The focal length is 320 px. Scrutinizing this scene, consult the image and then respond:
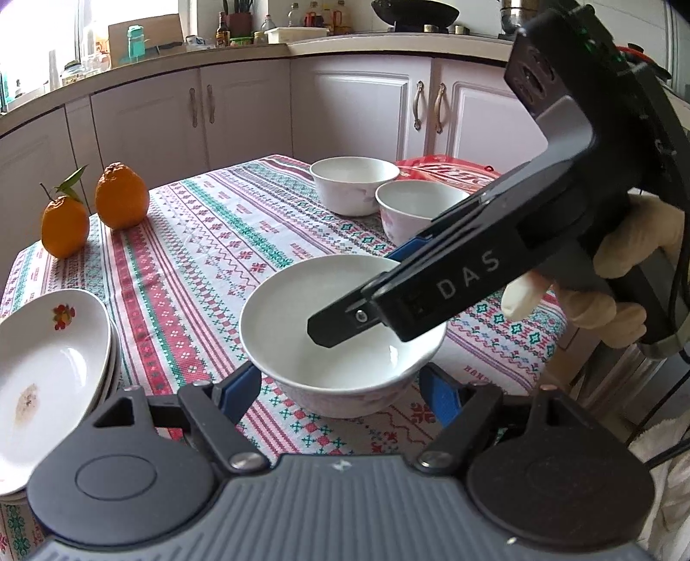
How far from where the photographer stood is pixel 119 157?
78.6 cm

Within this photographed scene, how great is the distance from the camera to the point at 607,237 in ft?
0.312

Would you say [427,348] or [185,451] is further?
[427,348]

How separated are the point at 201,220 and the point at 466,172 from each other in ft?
1.670

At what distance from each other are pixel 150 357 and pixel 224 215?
0.787 feet

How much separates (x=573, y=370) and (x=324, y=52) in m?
1.285

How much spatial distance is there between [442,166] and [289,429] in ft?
1.972

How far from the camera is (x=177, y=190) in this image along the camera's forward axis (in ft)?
1.557

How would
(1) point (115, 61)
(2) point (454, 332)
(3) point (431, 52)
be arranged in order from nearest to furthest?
(2) point (454, 332) → (3) point (431, 52) → (1) point (115, 61)

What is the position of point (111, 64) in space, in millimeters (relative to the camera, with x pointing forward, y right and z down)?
(811, -950, -932)

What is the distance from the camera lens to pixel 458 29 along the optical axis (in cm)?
62.6

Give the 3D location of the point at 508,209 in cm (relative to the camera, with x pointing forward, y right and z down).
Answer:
(8.4, 4.9, -2.4)

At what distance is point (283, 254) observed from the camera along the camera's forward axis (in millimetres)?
322

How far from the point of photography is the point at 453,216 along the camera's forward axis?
186 millimetres

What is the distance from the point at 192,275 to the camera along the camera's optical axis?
0.291m

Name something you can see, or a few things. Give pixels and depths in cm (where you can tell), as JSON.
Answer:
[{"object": "empty white bowl", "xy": [302, 328]}, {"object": "table", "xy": [194, 242], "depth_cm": 34.2}]

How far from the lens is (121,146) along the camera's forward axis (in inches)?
30.44

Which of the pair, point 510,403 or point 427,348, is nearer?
point 510,403
